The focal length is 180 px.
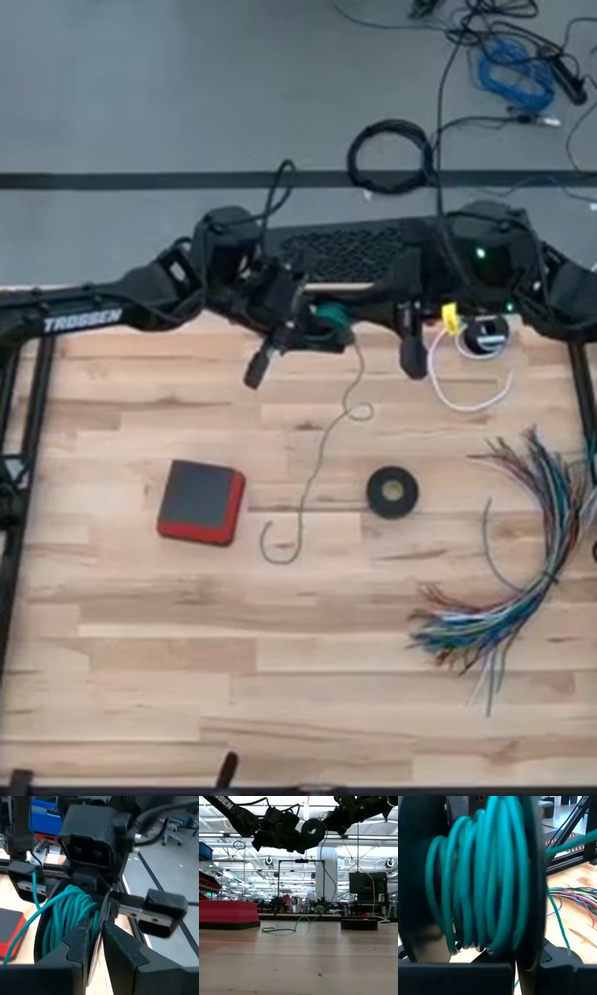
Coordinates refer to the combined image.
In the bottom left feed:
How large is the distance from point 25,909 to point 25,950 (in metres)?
0.138

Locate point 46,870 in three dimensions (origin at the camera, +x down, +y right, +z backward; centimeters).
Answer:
(-9.2, -19.7, -64.0)

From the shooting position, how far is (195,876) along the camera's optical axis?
2611 mm

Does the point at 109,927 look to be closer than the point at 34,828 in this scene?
Yes

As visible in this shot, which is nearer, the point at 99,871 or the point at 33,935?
the point at 99,871

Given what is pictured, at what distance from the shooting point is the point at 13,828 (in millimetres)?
481

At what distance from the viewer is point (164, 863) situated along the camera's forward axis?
272.6 centimetres

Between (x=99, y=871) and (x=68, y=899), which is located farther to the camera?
(x=99, y=871)

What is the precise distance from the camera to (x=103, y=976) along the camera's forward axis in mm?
396

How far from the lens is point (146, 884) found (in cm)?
219.4

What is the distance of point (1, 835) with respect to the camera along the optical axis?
2243 millimetres

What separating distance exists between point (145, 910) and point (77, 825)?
0.100 m

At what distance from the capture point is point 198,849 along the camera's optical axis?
11.309ft

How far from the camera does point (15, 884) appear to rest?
0.199m

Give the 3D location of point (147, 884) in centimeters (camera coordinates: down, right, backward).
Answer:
(-13.3, 56.3, -219.9)

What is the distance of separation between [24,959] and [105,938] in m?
0.351

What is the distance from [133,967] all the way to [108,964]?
0.099ft
